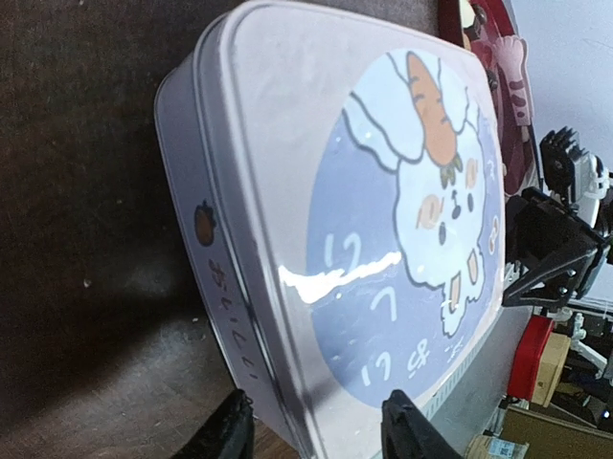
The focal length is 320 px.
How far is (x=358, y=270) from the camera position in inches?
3.81

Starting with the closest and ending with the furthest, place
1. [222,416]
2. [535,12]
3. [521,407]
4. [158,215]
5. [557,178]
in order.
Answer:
[222,416] < [158,215] < [557,178] < [535,12] < [521,407]

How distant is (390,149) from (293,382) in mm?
79

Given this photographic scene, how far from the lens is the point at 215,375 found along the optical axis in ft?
0.451

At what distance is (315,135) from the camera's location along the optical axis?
81 mm

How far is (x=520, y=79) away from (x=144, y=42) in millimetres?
429

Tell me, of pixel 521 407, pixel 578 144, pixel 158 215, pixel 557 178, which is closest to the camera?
pixel 158 215

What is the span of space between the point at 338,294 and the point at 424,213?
0.050 m

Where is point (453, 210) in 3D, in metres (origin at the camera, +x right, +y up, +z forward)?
(0.061, 0.012, 0.133)

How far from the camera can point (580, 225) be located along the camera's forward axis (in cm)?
20.4

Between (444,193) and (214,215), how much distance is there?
93mm

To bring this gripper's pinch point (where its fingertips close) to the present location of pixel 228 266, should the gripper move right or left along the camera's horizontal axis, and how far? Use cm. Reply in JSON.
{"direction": "left", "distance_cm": 2.4}

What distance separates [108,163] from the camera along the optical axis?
0.098 metres

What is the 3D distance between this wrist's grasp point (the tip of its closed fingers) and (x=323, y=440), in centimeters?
1.7

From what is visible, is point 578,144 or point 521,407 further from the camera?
point 521,407

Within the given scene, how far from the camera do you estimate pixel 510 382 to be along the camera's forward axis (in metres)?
0.694

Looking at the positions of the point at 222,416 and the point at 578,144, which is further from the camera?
the point at 578,144

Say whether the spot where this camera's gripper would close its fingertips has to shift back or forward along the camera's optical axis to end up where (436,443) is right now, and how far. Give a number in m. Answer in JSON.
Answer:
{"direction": "back", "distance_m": 0.032}

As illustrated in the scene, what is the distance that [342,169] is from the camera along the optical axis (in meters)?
0.088

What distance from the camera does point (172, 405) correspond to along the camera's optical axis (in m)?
0.124

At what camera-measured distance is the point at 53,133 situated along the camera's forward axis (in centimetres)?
8.1

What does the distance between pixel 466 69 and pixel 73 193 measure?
0.189 metres

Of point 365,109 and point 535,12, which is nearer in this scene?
point 365,109

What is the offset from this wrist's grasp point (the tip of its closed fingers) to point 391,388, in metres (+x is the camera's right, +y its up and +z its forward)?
(0.030, -0.008, 0.026)

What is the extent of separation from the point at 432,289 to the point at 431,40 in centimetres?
11.0

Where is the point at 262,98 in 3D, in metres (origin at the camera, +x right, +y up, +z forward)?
(-0.012, 0.033, 0.071)

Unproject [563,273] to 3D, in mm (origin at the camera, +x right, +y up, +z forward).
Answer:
(200, -28, 206)
